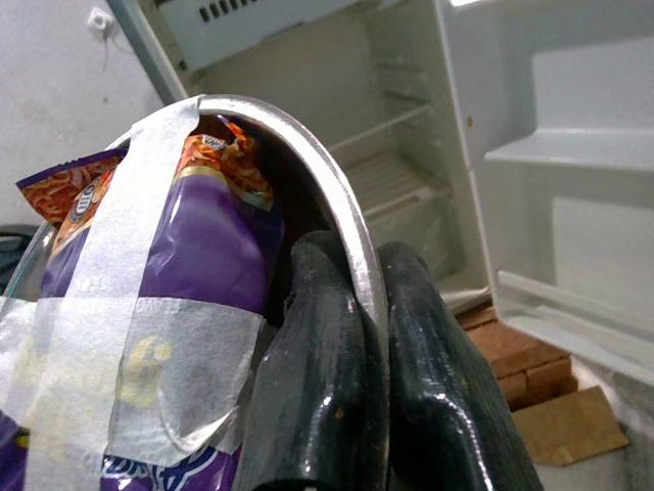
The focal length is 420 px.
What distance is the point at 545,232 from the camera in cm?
60.0

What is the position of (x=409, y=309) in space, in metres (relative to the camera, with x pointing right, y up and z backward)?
(0.014, -0.012, -0.069)

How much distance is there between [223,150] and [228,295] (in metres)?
0.042

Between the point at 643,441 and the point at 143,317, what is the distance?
99.0cm

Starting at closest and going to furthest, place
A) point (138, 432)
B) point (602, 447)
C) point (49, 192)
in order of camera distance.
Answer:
point (138, 432), point (49, 192), point (602, 447)

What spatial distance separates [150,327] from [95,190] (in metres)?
0.058

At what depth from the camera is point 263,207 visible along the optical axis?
0.119 meters

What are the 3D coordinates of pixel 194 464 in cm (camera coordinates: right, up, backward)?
(-2.9, -5.1, -9.1)

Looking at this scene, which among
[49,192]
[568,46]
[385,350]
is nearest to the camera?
[385,350]

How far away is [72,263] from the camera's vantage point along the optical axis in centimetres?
11.7

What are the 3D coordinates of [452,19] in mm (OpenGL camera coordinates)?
(150, 260, -479)

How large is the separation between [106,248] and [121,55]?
3.277 ft

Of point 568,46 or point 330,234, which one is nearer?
point 330,234

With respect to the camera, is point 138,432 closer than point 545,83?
Yes

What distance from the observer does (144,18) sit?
1.799 feet

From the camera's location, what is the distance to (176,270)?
0.101 meters

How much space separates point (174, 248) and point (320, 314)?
52 mm

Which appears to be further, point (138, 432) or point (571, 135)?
point (571, 135)

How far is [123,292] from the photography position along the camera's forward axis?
0.339 ft

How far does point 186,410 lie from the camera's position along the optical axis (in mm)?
93

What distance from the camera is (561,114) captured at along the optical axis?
0.517 m

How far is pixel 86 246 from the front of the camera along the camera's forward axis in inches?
4.57

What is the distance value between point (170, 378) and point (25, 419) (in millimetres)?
48
